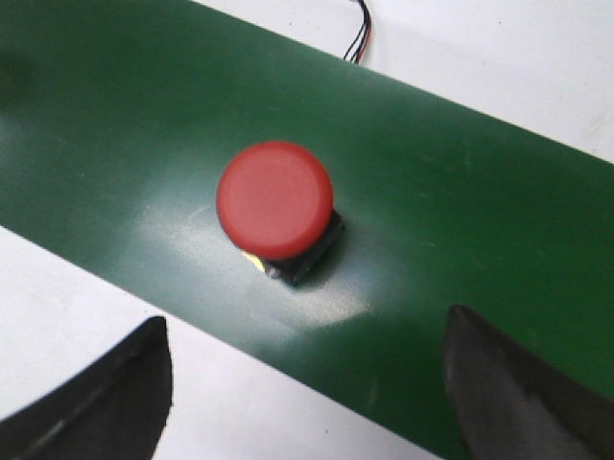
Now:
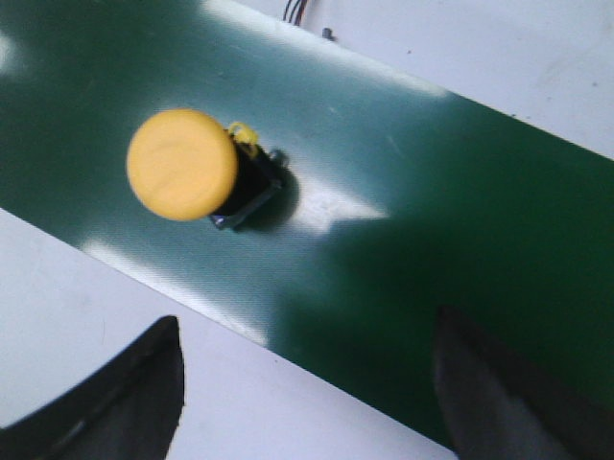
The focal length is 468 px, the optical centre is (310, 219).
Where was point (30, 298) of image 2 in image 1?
[50, 358]
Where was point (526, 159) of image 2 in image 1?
[600, 193]
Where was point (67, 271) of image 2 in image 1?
[95, 327]
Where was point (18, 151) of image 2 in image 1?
[73, 188]
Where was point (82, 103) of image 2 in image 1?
[146, 141]
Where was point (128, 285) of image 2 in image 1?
hidden
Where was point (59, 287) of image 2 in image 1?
[85, 344]
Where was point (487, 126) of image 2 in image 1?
[559, 161]
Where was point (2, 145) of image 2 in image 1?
[56, 181]
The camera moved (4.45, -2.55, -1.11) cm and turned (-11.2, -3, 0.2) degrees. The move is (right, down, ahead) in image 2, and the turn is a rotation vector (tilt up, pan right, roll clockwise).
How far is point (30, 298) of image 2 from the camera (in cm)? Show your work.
Same point in image 1: (50, 358)
Lens distortion: small
With the camera's turn undone = (50, 358) rotated by (11.2, 3, -0.2) degrees = (90, 261)
Shift in x = 90 − 30 = 60 px
Pixels from centre = 90 − 310 = -220 px
Depth = (focal length × move right − pixels from centre × move ahead) ÷ shift = (468 × 4.45 − (-220) × (-1.11)) ÷ 60 = (2082.6 − 244.2) ÷ 60 = 1838.4 ÷ 60 = 30.6 cm
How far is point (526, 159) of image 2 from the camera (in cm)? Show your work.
Same point in image 1: (600, 193)
Lens distortion: small
With the camera's turn undone = (600, 193) rotated by (11.2, 3, -0.2) degrees = (645, 95)
Shift in x = 645 − 526 = 119 px
Pixels from centre = 645 − 310 = 335 px
Depth = (focal length × move right − pixels from centre × move ahead) ÷ shift = (468 × 4.45 − 335 × (-1.11)) ÷ 119 = (2082.6 − (-371.85)) ÷ 119 = 2454.45 ÷ 119 = 20.6 cm
